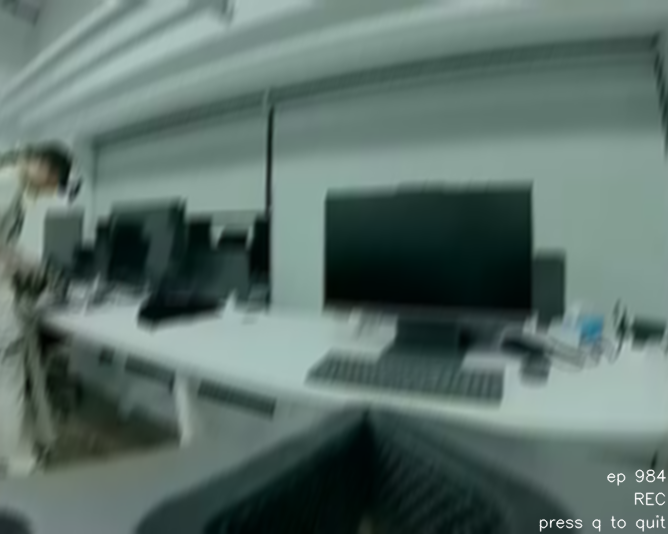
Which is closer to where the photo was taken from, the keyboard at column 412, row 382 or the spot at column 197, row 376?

The keyboard at column 412, row 382

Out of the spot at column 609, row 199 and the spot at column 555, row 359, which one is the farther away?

The spot at column 609, row 199

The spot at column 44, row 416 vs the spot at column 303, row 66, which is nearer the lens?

The spot at column 303, row 66

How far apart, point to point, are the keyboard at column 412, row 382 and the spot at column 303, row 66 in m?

About 1.37 metres

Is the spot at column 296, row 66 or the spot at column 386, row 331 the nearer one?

The spot at column 386, row 331

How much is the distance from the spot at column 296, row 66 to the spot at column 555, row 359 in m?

About 1.50 metres

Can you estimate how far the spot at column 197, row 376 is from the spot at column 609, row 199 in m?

About 1.49 metres

